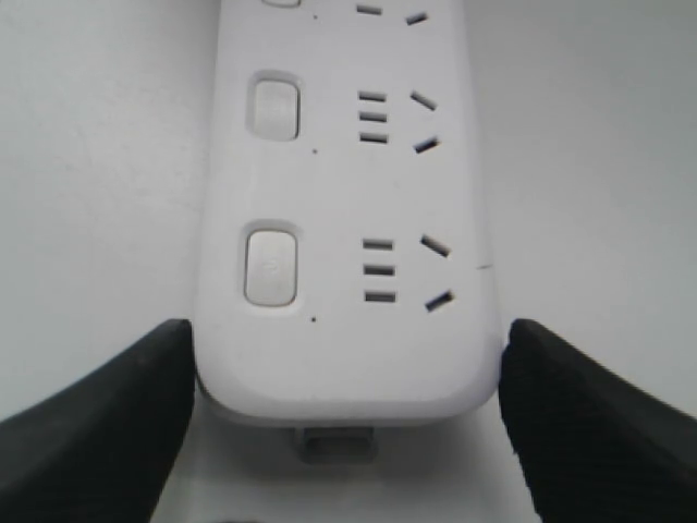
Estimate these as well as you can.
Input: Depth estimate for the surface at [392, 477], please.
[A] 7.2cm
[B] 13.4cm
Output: B
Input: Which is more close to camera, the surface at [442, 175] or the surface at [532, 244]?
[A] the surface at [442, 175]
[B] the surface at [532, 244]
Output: A
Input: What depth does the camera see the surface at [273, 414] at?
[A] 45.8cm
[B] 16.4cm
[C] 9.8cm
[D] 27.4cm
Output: C
